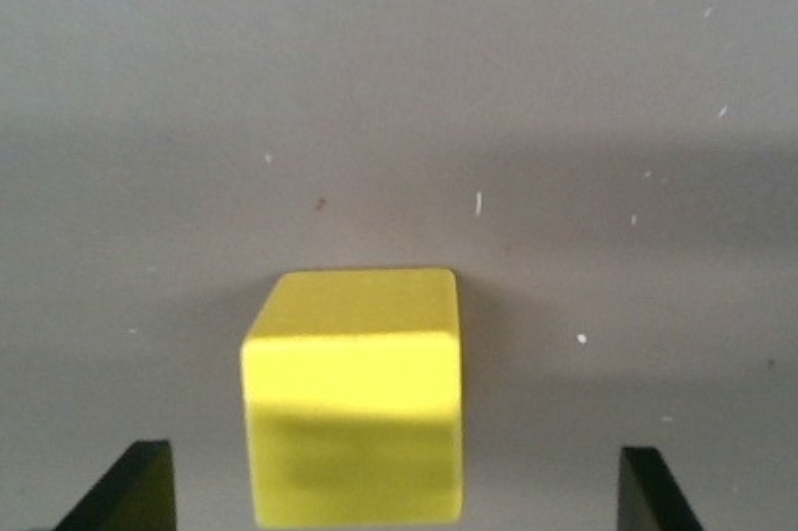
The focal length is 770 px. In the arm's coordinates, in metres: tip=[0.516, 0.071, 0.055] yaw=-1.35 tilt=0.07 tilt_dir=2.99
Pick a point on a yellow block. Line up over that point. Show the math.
Yellow block: at (351, 351)
Where the gripper would land: (407, 441)
Error right in the picture ≈ -0.013 m
Error up in the picture ≈ 0.021 m
Picture right, in the arm's axes = (cos(yaw), sin(yaw)) = (cos(-1.35), sin(-1.35)) = (0.219, -0.976)
Picture up, in the arm's axes = (-sin(yaw), cos(yaw)) = (0.976, 0.219)
Move = error right × picture right + error up × picture up = -0.013 × (0.219, -0.976) + 0.021 × (0.976, 0.219) = (0.018, 0.017) m
Goal = tip + move = (0.516, 0.071) + (0.018, 0.017) = (0.534, 0.088) m
Length of the move = √(0.018² + 0.017²) = 0.025 m
Lined up already (within 0.02 m)? 0.025 ≥ 0.02, so no
